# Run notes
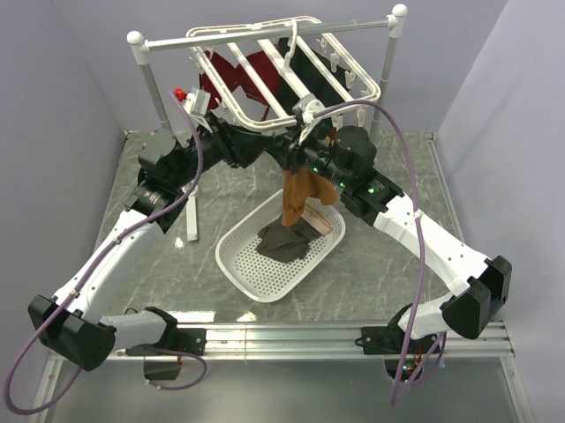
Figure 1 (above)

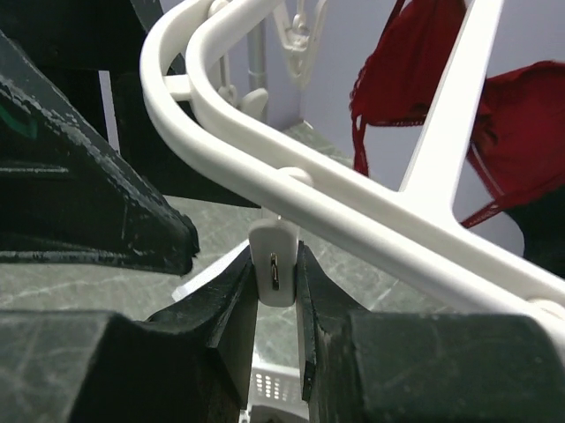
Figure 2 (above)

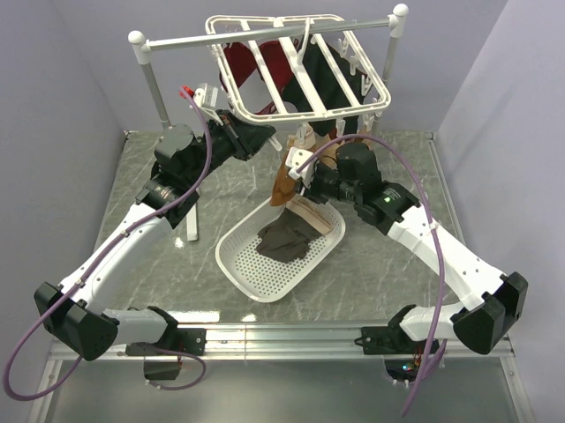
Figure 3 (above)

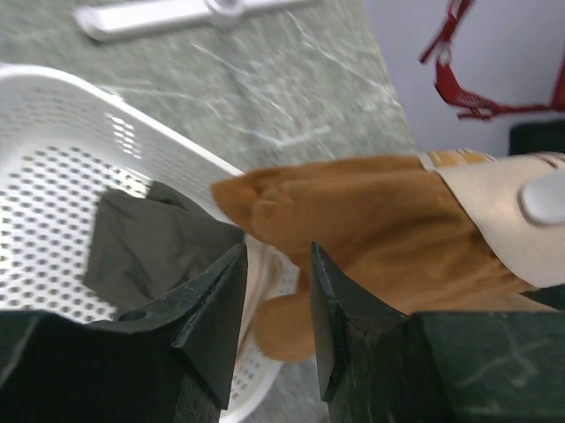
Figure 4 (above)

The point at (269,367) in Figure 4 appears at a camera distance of 338 millimetres.
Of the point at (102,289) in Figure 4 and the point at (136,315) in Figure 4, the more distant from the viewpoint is the point at (102,289) in Figure 4.
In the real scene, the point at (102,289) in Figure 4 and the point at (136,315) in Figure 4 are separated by 322 millimetres, point to point.
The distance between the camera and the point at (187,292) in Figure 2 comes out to 540 millimetres.
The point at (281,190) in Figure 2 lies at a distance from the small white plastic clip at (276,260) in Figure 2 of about 41 millimetres.
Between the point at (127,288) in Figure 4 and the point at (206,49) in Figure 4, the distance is 326 millimetres.
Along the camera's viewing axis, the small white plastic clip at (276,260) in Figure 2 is 118 millimetres out.
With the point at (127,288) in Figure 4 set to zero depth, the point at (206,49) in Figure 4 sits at 116 millimetres.
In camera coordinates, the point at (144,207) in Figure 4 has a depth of 383 millimetres.
